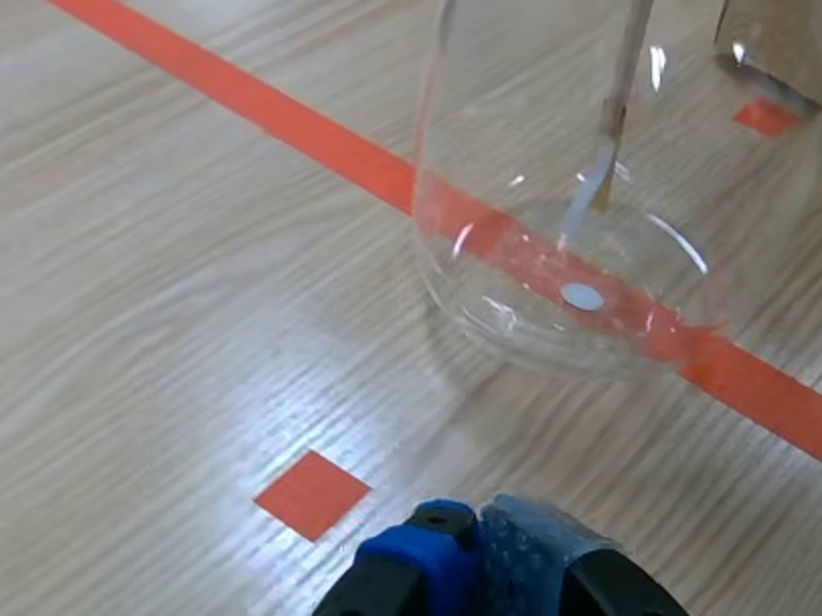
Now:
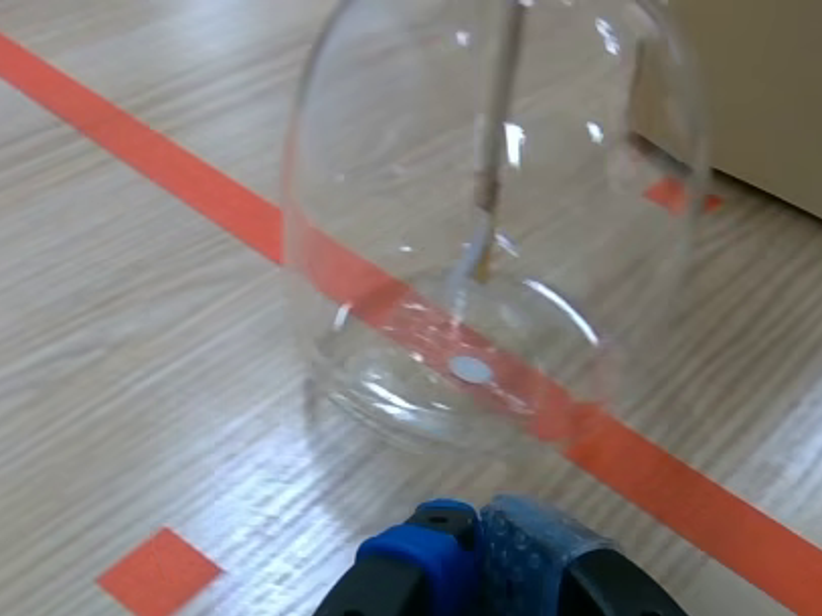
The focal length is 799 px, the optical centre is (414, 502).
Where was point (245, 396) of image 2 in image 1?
[370, 326]
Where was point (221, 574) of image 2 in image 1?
[370, 492]
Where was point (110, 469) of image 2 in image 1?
[252, 397]
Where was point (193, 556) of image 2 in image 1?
[341, 476]
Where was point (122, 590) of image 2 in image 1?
[280, 508]
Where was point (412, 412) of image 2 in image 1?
[531, 335]
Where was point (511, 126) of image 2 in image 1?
[655, 50]
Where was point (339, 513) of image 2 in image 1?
[472, 433]
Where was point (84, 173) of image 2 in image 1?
[182, 114]
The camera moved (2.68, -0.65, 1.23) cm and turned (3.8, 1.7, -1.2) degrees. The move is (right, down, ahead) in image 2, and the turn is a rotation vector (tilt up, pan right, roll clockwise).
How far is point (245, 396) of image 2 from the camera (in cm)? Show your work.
Match in image 1: (370, 326)
Lens distortion: small
Corrected for the turn = (370, 326) rotated by (-3.8, -1.7, 1.2) degrees = (350, 379)
Disparity in x = 350 - 245 = 105 px
Pixels from centre = 350 - 414 = -64 px
Depth = (focal length * move right - pixels from centre * move ahead) / disparity = (799 * 2.68 - (-64) * 1.23) / 105 = (2141.32 - (-78.72)) / 105 = 2220.04 / 105 = 21.1 cm
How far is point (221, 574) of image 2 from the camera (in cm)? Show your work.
Match in image 1: (370, 492)
Lens distortion: small
Corrected for the turn = (370, 492) rotated by (-3.8, -1.7, 1.2) degrees = (346, 544)
Disparity in x = 346 - 221 = 125 px
Pixels from centre = 346 - 414 = -68 px
Depth = (focal length * move right - pixels from centre * move ahead) / disparity = (799 * 2.68 - (-68) * 1.23) / 125 = (2141.32 - (-83.64)) / 125 = 2224.96 / 125 = 17.8 cm
